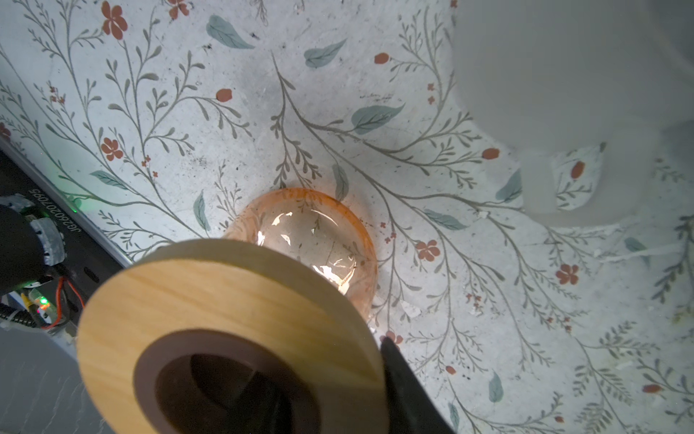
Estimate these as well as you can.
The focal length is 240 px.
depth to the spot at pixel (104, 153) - 178 mm
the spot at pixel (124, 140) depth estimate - 174 mm
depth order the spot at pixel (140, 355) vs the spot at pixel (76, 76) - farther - the spot at pixel (76, 76)
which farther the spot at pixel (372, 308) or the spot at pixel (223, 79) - the spot at pixel (372, 308)
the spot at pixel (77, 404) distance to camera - 247 mm
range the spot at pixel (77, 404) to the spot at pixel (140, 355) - 308 mm
